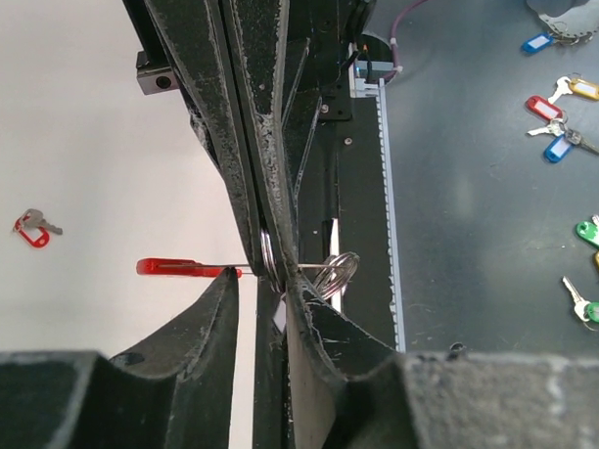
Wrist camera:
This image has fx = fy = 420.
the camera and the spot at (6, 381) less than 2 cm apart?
no
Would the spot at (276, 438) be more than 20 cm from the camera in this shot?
yes
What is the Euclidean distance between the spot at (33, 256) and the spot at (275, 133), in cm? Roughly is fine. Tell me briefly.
About 47 cm, straight-line.
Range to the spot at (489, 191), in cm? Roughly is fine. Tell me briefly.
The camera is 54 cm from the spot at (489, 191).
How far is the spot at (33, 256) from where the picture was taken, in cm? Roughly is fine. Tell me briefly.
Its depth is about 47 cm.
